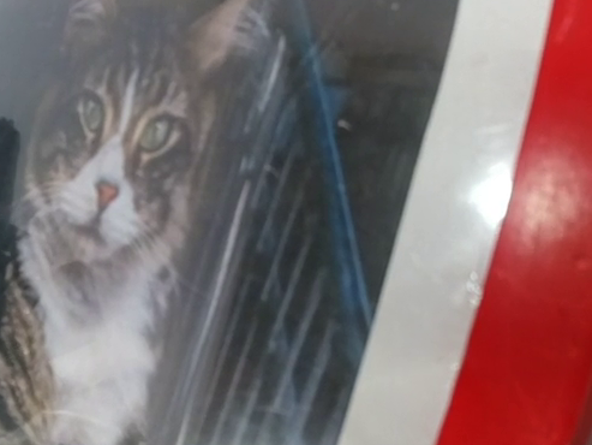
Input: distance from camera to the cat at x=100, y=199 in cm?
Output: 18.9 centimetres
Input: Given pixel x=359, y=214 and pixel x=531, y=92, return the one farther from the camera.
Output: Pixel x=359, y=214
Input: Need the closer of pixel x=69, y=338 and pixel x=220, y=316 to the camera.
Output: Pixel x=220, y=316
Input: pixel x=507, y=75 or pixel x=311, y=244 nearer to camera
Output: Pixel x=507, y=75
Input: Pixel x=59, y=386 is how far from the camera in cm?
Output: 18.9 centimetres
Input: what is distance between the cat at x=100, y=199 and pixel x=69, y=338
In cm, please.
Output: 4.7 centimetres
